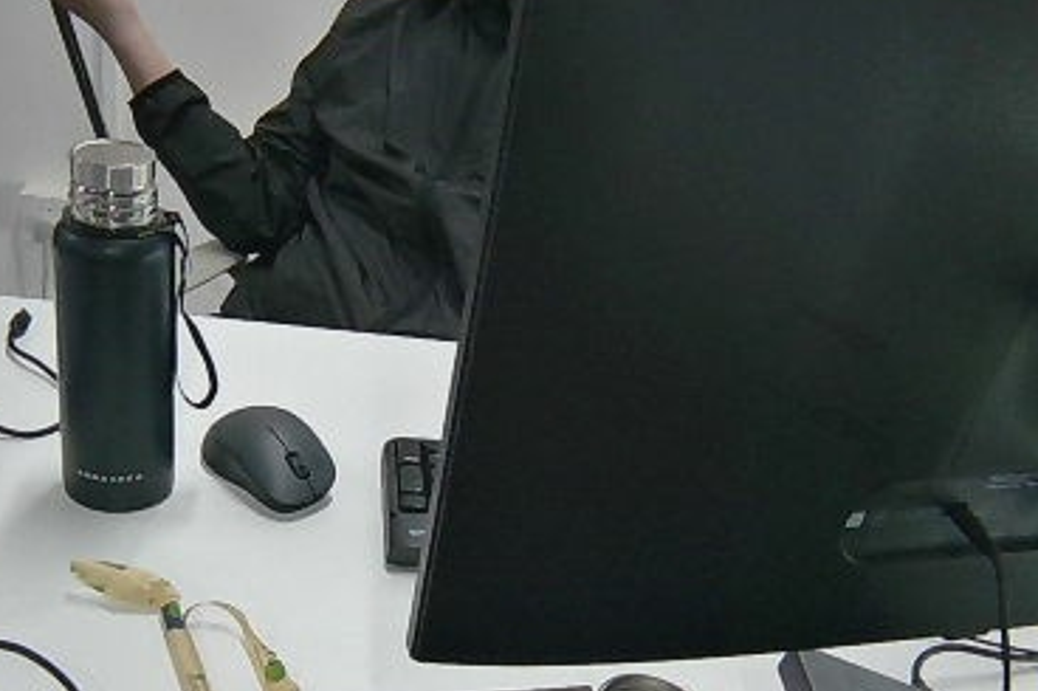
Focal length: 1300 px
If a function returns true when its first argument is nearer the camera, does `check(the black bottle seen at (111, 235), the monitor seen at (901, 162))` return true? no
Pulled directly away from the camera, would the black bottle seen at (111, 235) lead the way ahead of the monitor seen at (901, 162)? yes
